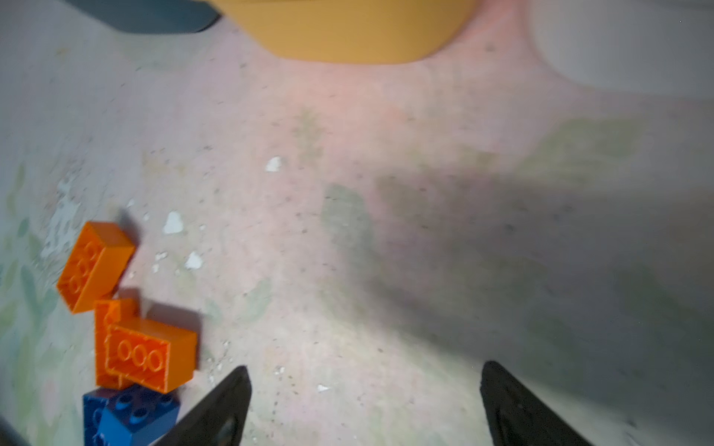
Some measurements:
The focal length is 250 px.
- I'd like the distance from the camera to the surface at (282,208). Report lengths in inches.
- 6.6 inches
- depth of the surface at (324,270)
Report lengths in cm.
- 15.7 centimetres
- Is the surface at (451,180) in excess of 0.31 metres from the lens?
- nope
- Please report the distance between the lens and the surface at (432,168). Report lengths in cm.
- 13.8 centimetres
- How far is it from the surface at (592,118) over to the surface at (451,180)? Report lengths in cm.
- 6.5 centimetres
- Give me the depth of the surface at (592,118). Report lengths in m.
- 0.116 metres
